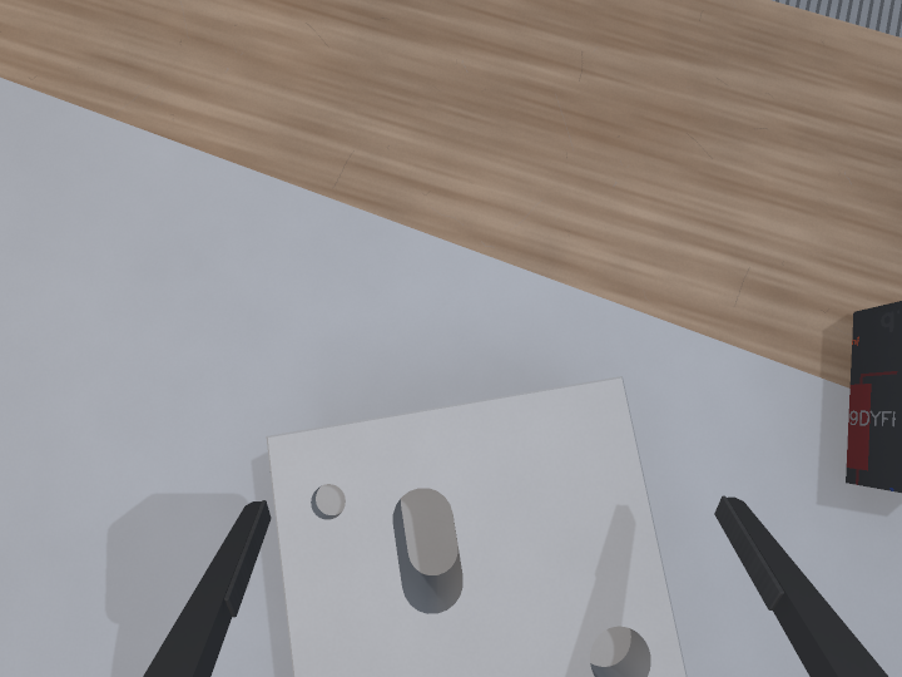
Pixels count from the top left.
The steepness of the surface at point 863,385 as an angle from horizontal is 90 degrees.
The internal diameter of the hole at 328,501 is 0.009 m.
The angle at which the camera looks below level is 82 degrees.
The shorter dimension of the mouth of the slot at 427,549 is 0.015 m.
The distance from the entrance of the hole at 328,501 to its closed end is 0.005 m.
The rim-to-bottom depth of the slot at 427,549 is 0.028 m.
